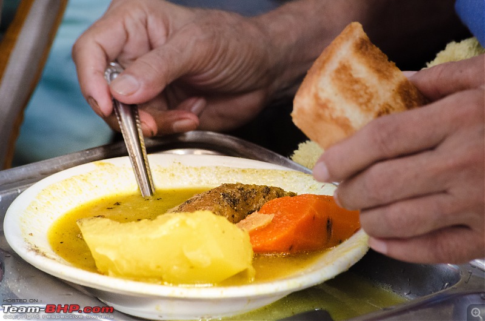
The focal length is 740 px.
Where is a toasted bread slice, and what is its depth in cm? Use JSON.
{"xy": [350, 89], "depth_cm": 35.2}
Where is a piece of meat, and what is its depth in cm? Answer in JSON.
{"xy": [232, 200], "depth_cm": 42.4}
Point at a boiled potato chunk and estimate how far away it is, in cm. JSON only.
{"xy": [170, 248], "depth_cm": 34.3}
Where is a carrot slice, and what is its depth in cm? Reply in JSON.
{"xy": [304, 224], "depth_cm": 39.2}
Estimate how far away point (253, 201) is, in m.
0.430
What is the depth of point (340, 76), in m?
0.353
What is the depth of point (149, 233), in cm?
34.2
